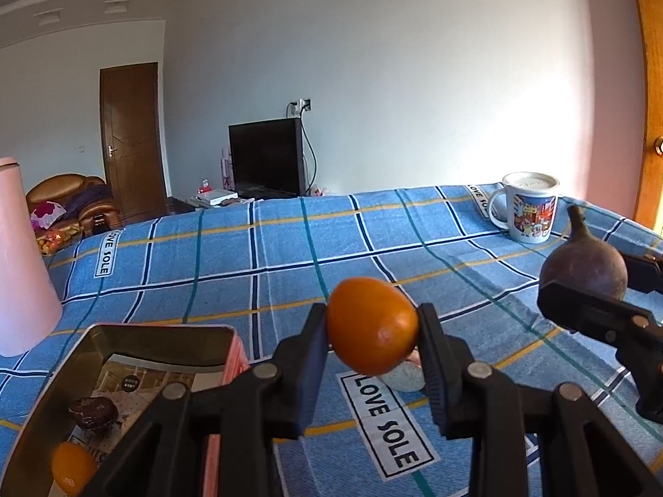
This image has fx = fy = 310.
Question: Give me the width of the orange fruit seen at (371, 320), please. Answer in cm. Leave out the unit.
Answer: 3.6

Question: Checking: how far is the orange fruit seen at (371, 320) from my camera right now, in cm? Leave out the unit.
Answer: 10.2

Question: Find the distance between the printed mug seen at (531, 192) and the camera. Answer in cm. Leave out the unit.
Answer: 41.4

